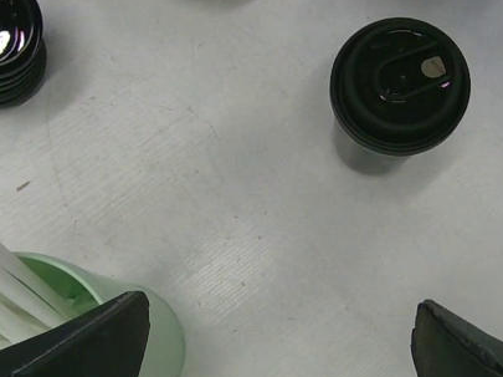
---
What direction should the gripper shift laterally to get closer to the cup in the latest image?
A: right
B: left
B
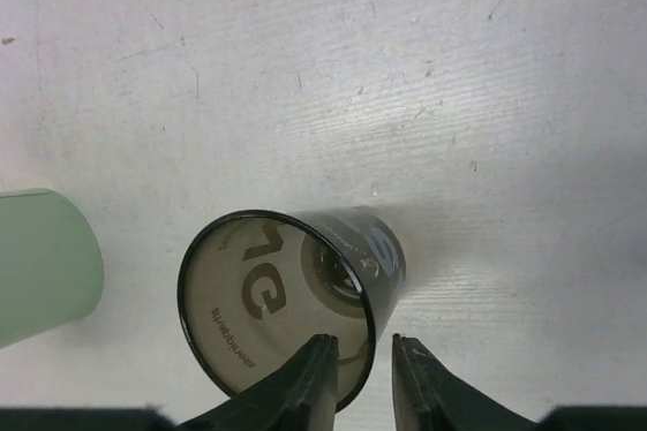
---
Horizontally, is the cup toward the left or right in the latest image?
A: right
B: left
B
